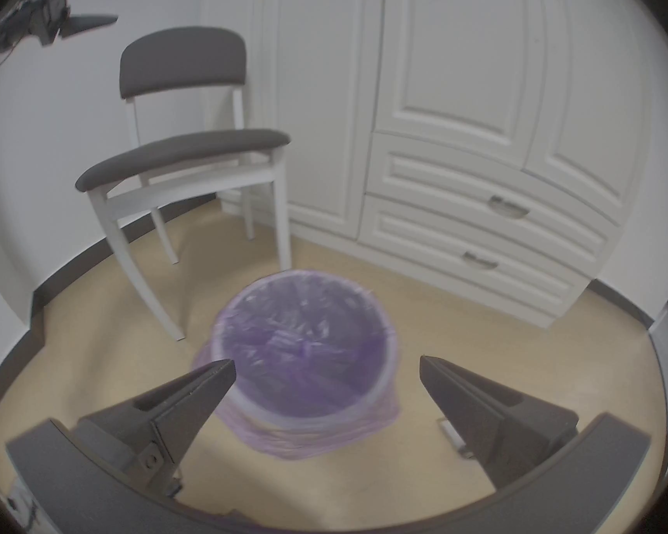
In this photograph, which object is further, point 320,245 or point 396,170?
point 320,245

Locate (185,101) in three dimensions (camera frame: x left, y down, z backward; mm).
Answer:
(719, -807, -644)

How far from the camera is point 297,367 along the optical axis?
0.264 m

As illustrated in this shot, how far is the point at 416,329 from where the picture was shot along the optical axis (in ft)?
1.769

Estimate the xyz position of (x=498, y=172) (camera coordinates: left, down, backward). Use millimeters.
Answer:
(-407, -227, -383)

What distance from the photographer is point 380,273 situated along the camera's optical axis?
718 mm

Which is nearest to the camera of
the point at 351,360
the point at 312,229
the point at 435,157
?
the point at 351,360

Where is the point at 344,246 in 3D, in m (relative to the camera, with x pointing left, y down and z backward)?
(-0.040, -0.076, -0.764)

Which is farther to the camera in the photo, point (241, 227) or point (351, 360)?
point (241, 227)

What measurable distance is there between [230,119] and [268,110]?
21.1cm

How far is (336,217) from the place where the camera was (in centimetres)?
69.6

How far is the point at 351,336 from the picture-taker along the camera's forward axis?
1.045 ft

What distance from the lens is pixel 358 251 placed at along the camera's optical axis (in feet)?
2.456

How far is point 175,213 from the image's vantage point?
3.024 ft

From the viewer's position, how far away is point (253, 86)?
51.8 cm

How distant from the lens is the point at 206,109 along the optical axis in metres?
0.639

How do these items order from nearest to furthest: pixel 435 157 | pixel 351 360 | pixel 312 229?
pixel 351 360, pixel 435 157, pixel 312 229

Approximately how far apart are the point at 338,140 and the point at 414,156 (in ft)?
0.733

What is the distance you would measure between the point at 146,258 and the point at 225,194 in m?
0.499

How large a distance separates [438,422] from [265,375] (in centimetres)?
38.9

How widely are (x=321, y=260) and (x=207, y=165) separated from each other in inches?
20.61

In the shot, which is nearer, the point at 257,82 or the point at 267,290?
the point at 267,290

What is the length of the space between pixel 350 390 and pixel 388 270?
56.0cm
